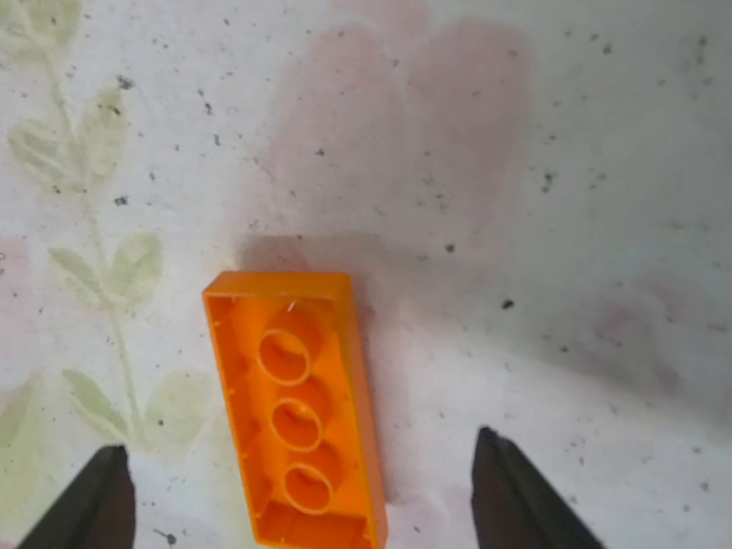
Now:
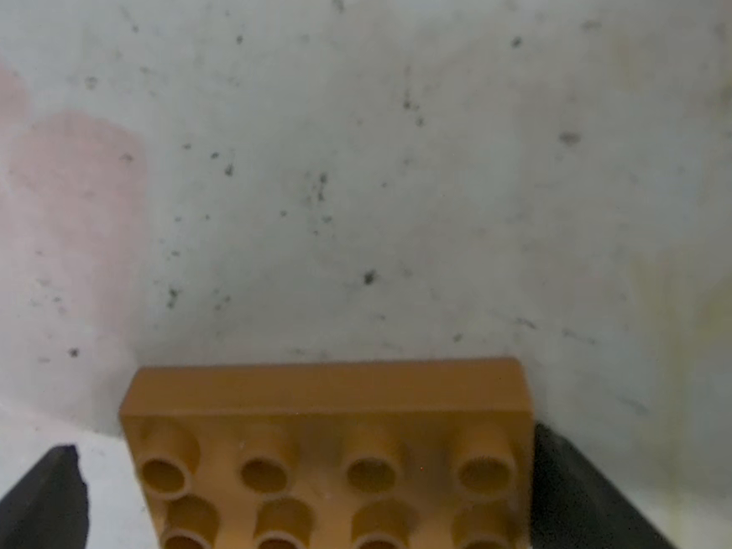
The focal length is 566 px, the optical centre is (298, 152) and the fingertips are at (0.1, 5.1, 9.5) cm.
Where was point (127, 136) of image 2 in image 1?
[512, 34]
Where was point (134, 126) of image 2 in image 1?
[520, 24]
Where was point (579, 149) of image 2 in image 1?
out of view
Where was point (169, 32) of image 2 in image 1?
out of view
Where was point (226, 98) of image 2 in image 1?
out of view
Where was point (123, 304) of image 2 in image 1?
[500, 194]
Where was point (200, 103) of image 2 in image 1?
out of view
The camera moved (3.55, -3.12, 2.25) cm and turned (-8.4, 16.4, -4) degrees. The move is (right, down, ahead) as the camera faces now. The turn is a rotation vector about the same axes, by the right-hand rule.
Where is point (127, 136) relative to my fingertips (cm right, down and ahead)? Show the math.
Match in image 1: (512, 34)
Lens distortion: small
With the camera's turn undone = (512, 34) rotated by (8.4, -16.4, 4) degrees = (355, -36)
Parallax in x = 355 - 127 = 228 px
Pixels from centre = 355 - 298 = 57 px
Depth = (focal length × move right - pixels from centre × move ahead) / parallax = (566 × 3.55 - 57 × 2.25) / 228 = (2009.3 - 128.25) / 228 = 1881.05 / 228 = 8.3 cm
Right of the camera = (x - centre x) × depth / focal length = (127 - 298) × 8.3 / 566 = -2.5 cm
Down from the camera = (y - centre y) × depth / focal length = (136 - 152) × 8.3 / 566 = -0.2 cm
Offset = (right, down, depth) - fingertips = (-2.5, -0.2, 8.3) - (0.1, 5.1, 9.5) = (-2.6, -5.3, -1.2) cm
Is that point where the fingertips would close? no
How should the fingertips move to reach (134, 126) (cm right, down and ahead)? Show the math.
Match in image 1: (520, 24)
Lens distortion: small
With the camera's turn undone = (520, 24) rotated by (8.4, -16.4, 4) degrees = (364, -45)
Parallax in x = 364 - 134 = 230 px
Pixels from centre = 364 - 298 = 66 px
Depth = (focal length × move right - pixels from centre × move ahead) / parallax = (566 × 3.55 - 66 × 2.25) / 230 = (2009.3 - 148.5) / 230 = 1860.8 / 230 = 8.1 cm
Right of the camera = (x - centre x) × depth / focal length = (134 - 298) × 8.1 / 566 = -2.3 cm
Down from the camera = (y - centre y) × depth / focal length = (126 - 152) × 8.1 / 566 = -0.4 cm
Offset = (right, down, depth) - fingertips = (-2.3, -0.4, 8.1) - (0.1, 5.1, 9.5) = (-2.4, -5.5, -1.4) cm
Is that point where the fingertips would close? no
